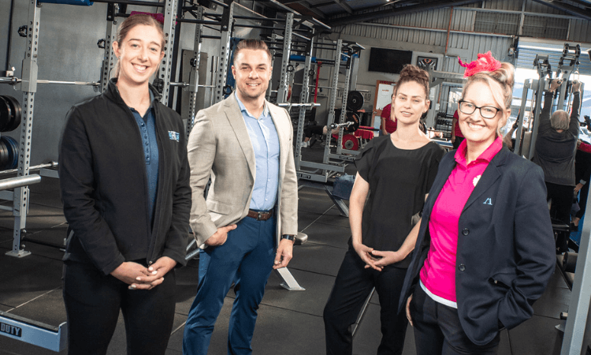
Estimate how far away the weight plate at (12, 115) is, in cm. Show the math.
Endpoints: (10, 96), (10, 131)
Real size ≈ 26.0 cm
Size in the image = 131 − 96 = 35 px
Focal length ≈ 480 px
Depth = focal length × real size / size in the image = 480 × 26.0 / 35 = 356.6 cm
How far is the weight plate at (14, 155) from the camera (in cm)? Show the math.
Endpoints: (10, 136), (14, 168)
Real size ≈ 24.4 cm
Size in the image = √((14 − 10)² + (168 − 136)²) = 32 px
Depth = focal length × real size / size in the image = 480 × 24.4 / 32 = 366.0 cm
